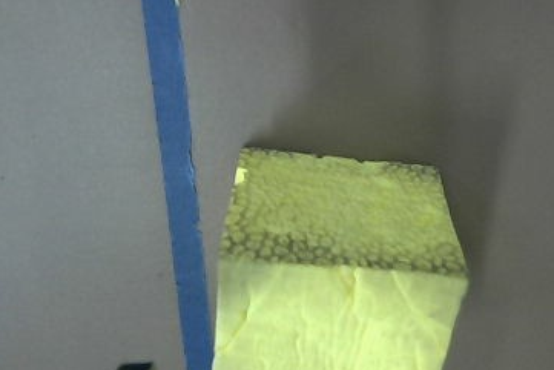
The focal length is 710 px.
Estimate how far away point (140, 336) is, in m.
0.242
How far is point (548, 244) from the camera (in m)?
0.228
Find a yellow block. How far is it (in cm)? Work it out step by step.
Pixel: (336, 332)
Opposite edges: (216, 301), (454, 324)
Apparent size = √((454 - 216)² + (324 - 301)²) = 239 px
Actual size ≈ 5.6 cm
Depth = focal length × actual size / apparent size = 710 × 5.6 / 239 = 16.6 cm
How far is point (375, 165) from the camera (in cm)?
21.6
